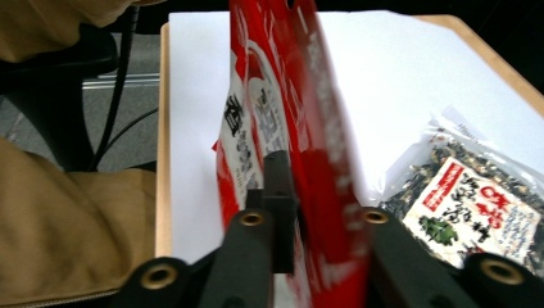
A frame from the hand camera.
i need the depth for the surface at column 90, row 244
roughly 26.1 centimeters
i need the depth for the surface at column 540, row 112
roughly 40.8 centimeters
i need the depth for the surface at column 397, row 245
roughly 6.3 centimeters
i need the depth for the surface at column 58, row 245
roughly 23.6 centimeters
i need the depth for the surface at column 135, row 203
roughly 33.7 centimeters
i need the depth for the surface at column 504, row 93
roughly 41.9 centimeters
